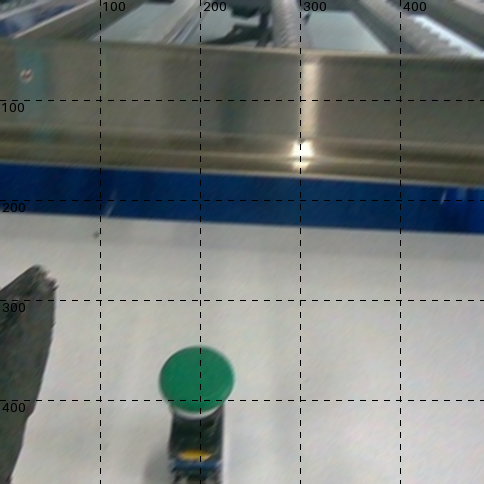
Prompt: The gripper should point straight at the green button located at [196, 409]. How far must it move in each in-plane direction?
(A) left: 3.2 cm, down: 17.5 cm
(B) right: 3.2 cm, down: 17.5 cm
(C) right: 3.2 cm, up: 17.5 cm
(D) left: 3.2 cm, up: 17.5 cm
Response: A

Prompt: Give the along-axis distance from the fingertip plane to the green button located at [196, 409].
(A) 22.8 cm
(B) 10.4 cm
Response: B

